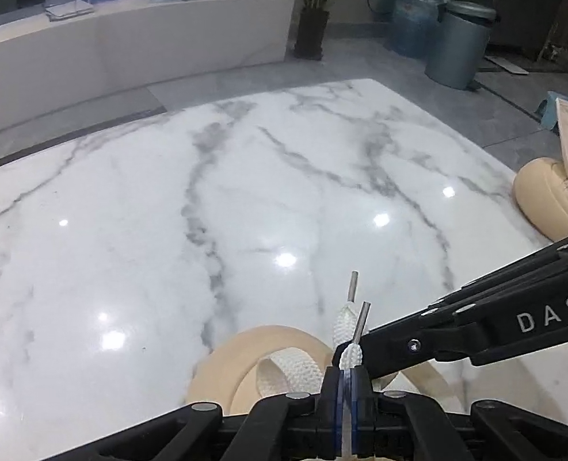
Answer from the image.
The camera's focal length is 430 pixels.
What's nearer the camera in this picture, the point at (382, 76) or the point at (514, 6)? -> the point at (382, 76)
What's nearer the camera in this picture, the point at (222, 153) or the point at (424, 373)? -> the point at (424, 373)
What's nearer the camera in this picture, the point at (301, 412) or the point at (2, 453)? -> the point at (301, 412)
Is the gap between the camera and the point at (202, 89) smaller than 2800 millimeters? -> yep
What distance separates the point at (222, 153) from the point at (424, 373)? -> 293 millimeters
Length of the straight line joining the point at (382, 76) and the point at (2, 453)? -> 1892 millimeters
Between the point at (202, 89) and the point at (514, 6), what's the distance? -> 2178 millimeters
